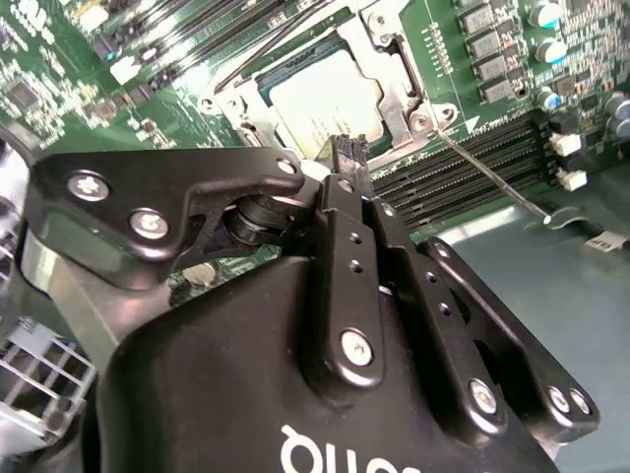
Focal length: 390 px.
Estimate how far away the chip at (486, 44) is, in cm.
14.3
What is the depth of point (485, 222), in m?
0.21
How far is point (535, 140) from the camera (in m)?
0.18
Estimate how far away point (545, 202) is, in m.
0.20
